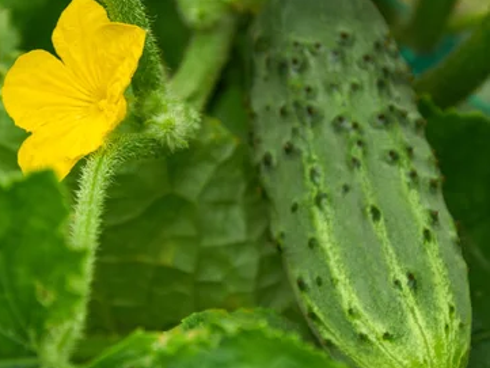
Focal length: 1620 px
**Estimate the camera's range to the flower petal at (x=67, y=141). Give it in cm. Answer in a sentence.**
Its depth is about 35.8 centimeters.

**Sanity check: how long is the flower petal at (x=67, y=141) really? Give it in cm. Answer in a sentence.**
That's around 2.6 centimeters.

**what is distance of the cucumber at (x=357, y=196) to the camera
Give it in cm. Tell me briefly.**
38.2 centimeters.

